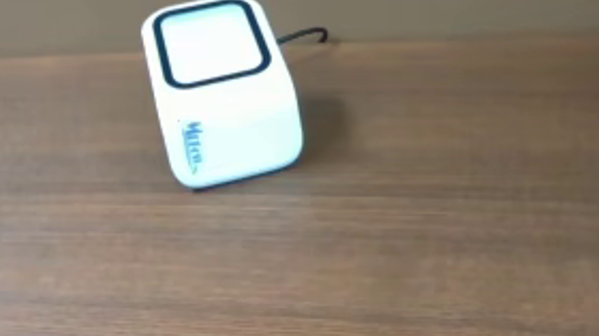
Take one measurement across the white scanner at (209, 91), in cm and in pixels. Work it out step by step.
Physical size ~ 8.6 cm
Edge pixels: (157, 102), (289, 76)
Apparent size = sqrt((289 - 157)**2 + (102 - 76)**2) = 135 px
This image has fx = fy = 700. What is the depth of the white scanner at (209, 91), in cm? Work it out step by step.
Depth = focal length * physical size / apparent size = 700 * 8.6 / 135 = 44.6 cm
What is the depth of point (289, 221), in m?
0.41
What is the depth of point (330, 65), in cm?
59.9
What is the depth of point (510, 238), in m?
0.38
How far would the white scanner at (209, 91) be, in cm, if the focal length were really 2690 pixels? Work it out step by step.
Depth = focal length * physical size / apparent size = 2690 * 8.6 / 135 = 171.4 cm
